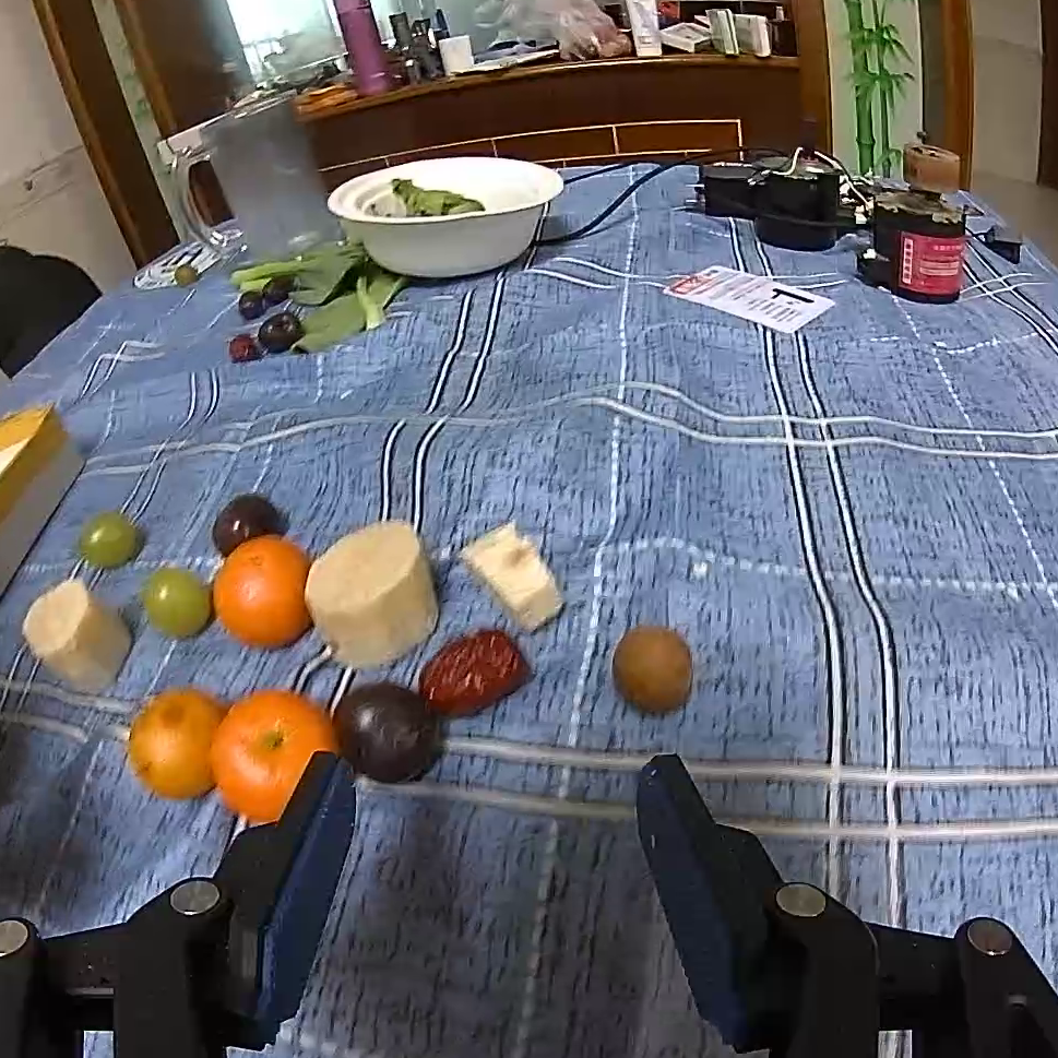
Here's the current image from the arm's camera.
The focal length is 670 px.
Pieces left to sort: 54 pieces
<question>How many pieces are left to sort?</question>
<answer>54 pieces</answer>
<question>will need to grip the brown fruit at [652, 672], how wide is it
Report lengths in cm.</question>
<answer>Approx. 2.1 cm.</answer>
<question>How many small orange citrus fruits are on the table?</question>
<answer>There are three small orange citrus fruits.</answer>
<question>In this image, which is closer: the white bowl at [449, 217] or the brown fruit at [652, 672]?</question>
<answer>The brown fruit.</answer>
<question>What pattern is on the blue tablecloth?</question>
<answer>A plaid of light and dark lines</answer>
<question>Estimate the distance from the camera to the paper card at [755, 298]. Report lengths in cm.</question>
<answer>Approx. 31.6 cm.</answer>
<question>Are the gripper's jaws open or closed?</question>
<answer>The gripper's jaws are open.</answer>
